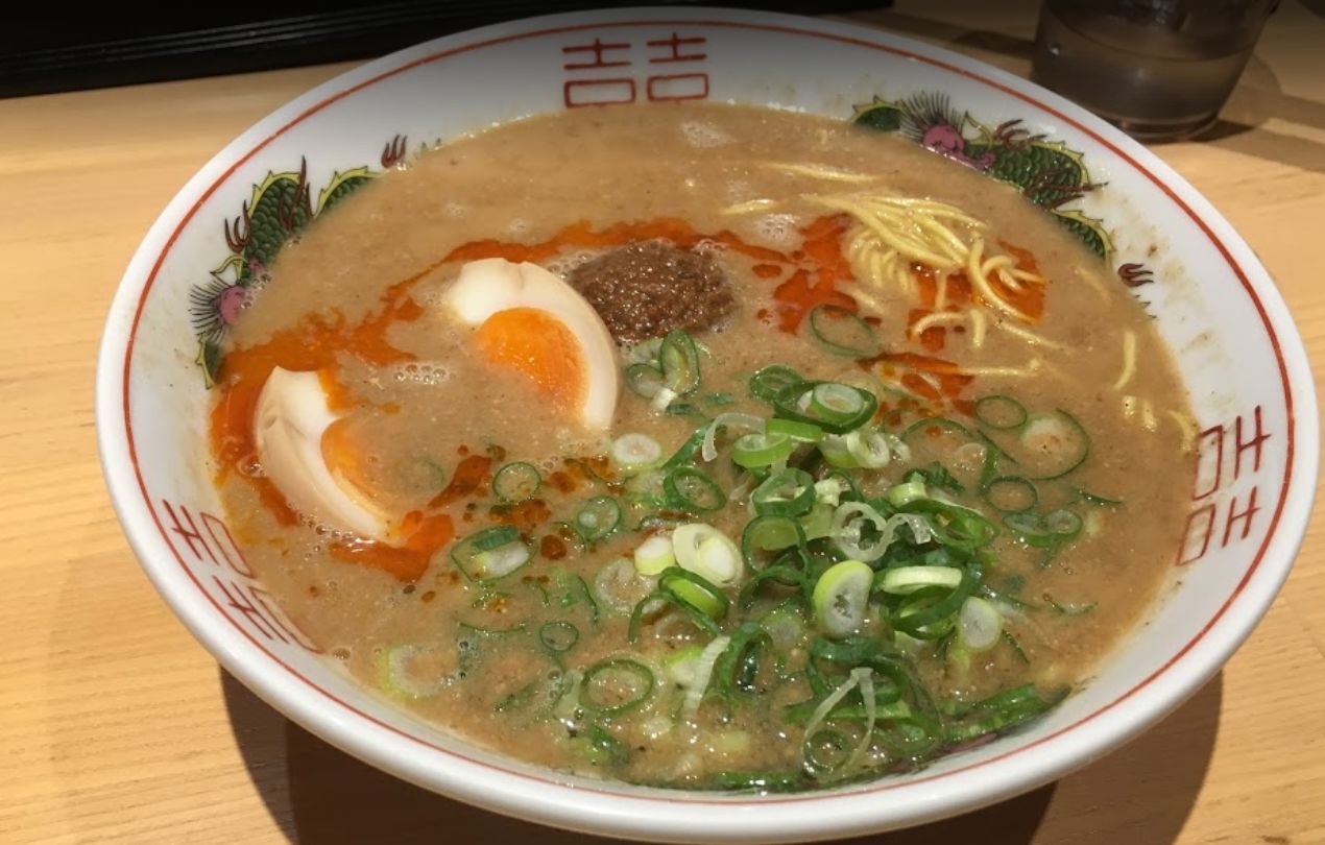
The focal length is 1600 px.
> Estimate how far from the lens the boiled egg half near (540, 334) is. Measure in centimeters. Just the number.
29.6
